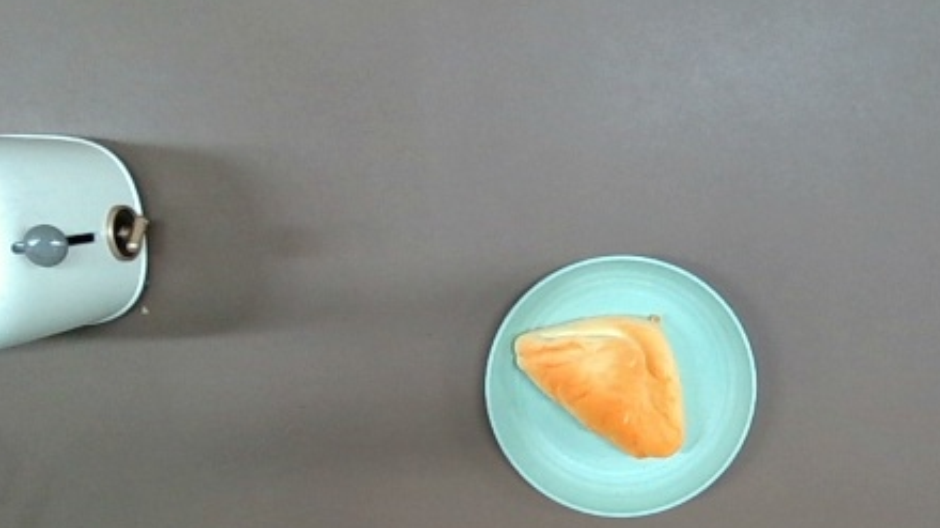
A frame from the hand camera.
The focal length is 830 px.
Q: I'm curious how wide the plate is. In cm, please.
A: 19.9
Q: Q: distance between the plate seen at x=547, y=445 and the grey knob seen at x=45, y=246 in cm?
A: 35.2
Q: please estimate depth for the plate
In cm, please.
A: 62.9
